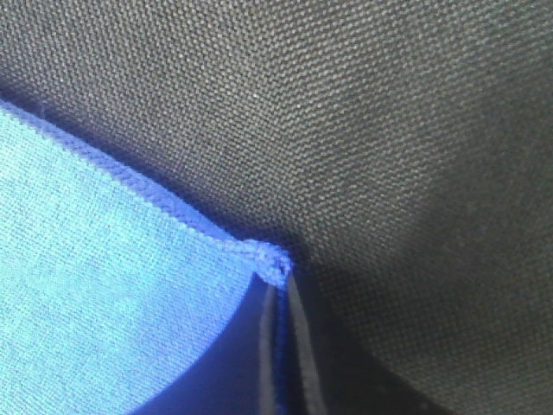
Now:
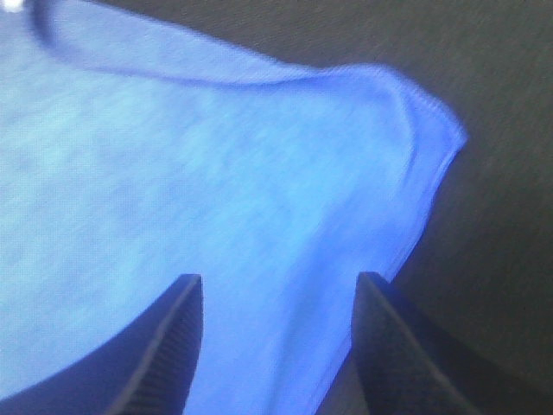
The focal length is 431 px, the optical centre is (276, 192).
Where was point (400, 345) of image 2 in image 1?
on the gripper
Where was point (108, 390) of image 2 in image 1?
on the gripper
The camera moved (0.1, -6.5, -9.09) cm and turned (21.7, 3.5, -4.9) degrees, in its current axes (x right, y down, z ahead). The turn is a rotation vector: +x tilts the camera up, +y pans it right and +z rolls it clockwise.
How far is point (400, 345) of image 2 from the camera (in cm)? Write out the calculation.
In image 1: it moves with the camera, so can't triangulate
Estimated depth ≈ 9.0 cm
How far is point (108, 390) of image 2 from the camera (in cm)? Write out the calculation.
In image 1: it moves with the camera, so can't triangulate
Estimated depth ≈ 6.8 cm
